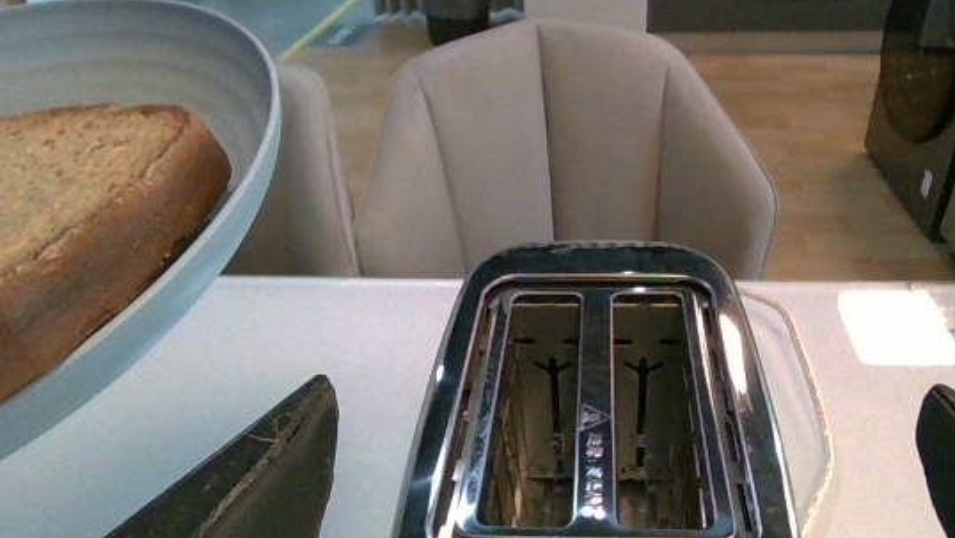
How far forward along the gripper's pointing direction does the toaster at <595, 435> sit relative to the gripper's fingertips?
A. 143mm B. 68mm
A. 143mm
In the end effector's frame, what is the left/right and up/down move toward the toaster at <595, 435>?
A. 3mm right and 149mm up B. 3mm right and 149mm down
B. 3mm right and 149mm down
